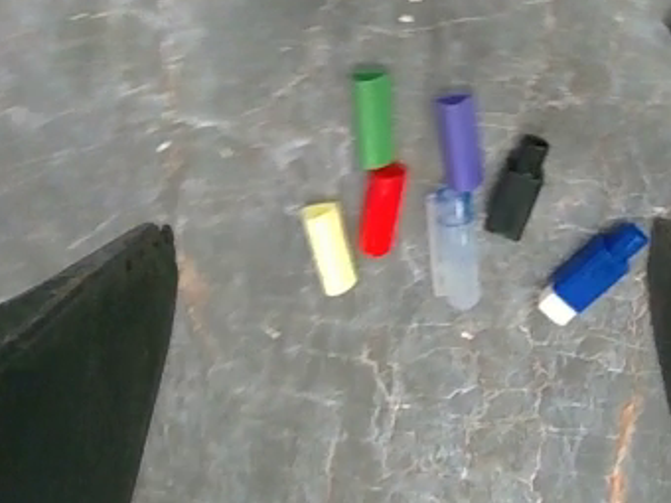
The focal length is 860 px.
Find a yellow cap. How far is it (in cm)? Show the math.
Position in the image: (322, 217)
Opposite edges: (318, 204), (341, 292)
Size in pixels = √((341 - 318)² + (292 - 204)²) = 91 px
Physical size ≈ 3.1 cm
Depth = focal length · physical size / size in pixels = 860 · 3.1 / 91 = 29.3 cm
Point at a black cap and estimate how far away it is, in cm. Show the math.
Position in the image: (520, 182)
Opposite edges: (500, 233), (536, 137)
Size in pixels = √((536 - 500)² + (233 - 137)²) = 103 px
Physical size ≈ 3.4 cm
Depth = focal length · physical size / size in pixels = 860 · 3.4 / 103 = 28.4 cm
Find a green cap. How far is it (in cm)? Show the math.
Position in the image: (373, 89)
Opposite edges: (371, 67), (374, 168)
Size in pixels = √((374 - 371)² + (168 - 67)²) = 101 px
Physical size ≈ 3.2 cm
Depth = focal length · physical size / size in pixels = 860 · 3.2 / 101 = 27.2 cm
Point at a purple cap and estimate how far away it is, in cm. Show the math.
Position in the image: (456, 107)
Opposite edges: (455, 92), (466, 192)
Size in pixels = √((466 - 455)² + (192 - 92)²) = 101 px
Physical size ≈ 3.3 cm
Depth = focal length · physical size / size in pixels = 860 · 3.3 / 101 = 28.1 cm
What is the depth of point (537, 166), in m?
0.27
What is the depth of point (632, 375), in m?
0.30
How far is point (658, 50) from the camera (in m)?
0.26
